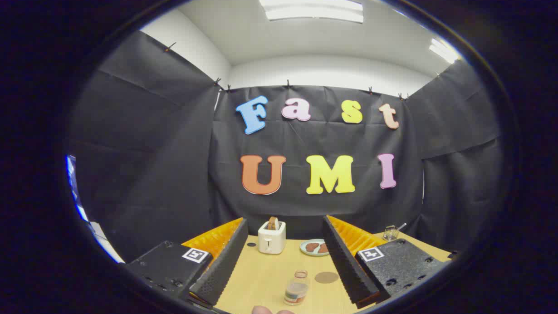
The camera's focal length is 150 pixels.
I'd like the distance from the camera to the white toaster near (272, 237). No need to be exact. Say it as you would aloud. sixty-two centimetres
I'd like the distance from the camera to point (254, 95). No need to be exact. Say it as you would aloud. one hundred twenty-six centimetres
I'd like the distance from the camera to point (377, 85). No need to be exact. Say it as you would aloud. one hundred thirty-eight centimetres
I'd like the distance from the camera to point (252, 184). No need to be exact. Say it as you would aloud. one hundred two centimetres
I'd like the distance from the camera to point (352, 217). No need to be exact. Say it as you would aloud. eighty-eight centimetres
